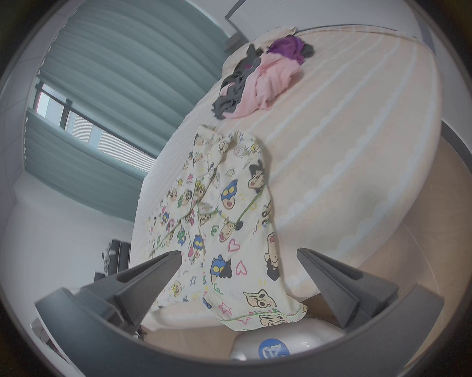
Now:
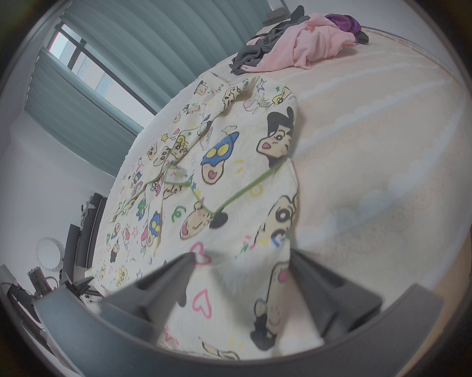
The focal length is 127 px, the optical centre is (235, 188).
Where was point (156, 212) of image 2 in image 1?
[196, 235]
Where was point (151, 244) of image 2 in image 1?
[198, 256]
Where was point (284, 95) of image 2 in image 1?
[256, 146]
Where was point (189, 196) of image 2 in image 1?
[219, 218]
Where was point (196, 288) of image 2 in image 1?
[235, 263]
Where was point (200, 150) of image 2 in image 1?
[214, 189]
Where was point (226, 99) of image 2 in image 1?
[221, 150]
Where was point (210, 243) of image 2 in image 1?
[238, 237]
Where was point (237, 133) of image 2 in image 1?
[236, 180]
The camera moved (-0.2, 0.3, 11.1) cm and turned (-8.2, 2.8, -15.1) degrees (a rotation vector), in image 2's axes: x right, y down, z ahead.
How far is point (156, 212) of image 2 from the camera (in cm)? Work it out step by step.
Same point in image 1: (196, 235)
Lens distortion: too large to triangulate
Depth by eye ~ 17.3 cm
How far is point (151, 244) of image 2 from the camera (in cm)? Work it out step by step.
Same point in image 1: (198, 256)
Lens distortion: too large to triangulate
Depth by eye ~ 14.9 cm
